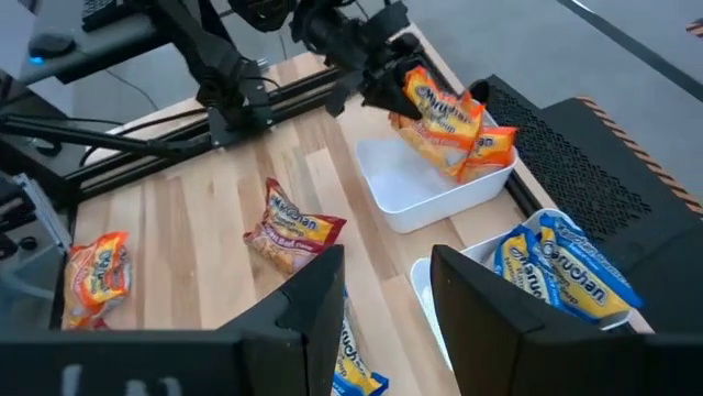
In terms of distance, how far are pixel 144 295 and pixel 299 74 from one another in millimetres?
515

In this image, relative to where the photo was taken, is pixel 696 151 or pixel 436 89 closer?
pixel 436 89

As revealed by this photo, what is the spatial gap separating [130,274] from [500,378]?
2.158 feet

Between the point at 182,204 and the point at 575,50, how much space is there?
1.96m

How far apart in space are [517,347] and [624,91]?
1990 mm

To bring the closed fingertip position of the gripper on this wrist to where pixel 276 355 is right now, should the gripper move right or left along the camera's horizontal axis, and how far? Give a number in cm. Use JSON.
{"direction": "left", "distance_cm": 2.0}

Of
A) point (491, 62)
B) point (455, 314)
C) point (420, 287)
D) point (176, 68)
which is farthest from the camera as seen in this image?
point (176, 68)

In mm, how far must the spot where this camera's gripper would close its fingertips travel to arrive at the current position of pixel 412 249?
413

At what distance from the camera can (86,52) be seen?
87.6 cm

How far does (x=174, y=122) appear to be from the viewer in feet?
2.47

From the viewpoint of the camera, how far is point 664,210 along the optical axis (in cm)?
73.5

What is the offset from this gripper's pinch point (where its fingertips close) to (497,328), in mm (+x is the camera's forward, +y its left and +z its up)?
(-44, -16, -5)

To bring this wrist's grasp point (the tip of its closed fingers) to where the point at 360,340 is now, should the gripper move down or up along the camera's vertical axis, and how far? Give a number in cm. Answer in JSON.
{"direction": "down", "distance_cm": 16.6}

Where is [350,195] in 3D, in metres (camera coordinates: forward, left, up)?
(0.580, 0.009, 0.007)

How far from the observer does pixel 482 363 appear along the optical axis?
7.1 centimetres

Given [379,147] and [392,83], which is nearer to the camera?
[392,83]

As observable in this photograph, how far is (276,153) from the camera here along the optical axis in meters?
0.66

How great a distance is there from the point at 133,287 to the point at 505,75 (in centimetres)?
180.5

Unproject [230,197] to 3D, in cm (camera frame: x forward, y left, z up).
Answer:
(62.6, 22.5, 0.4)

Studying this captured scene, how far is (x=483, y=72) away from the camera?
1.80 meters

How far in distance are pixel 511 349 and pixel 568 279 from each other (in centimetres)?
37.0

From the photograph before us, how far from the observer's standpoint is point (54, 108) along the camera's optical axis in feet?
7.20

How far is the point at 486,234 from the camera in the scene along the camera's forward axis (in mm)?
500

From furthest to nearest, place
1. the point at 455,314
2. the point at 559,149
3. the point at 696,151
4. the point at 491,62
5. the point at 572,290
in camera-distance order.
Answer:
the point at 491,62 > the point at 696,151 > the point at 559,149 > the point at 572,290 > the point at 455,314

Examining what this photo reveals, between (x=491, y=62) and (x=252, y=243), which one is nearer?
(x=252, y=243)

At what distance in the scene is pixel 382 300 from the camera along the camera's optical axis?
48.3 cm

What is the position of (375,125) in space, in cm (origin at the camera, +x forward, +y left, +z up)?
(64.6, -3.5, 13.5)
